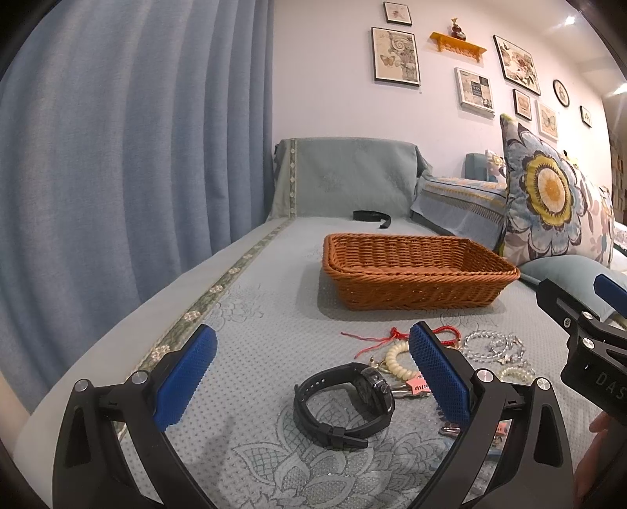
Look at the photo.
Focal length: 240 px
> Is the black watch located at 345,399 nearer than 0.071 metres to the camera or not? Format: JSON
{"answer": false}
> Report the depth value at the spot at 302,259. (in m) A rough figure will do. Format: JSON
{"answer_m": 0.51}
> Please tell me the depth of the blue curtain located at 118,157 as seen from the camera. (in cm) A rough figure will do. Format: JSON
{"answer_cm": 32}
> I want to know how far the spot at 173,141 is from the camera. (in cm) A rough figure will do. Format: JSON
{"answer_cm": 53}
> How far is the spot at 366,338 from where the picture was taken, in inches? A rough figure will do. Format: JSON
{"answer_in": 10}
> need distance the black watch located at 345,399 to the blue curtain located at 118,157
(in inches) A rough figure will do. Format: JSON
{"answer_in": 21}
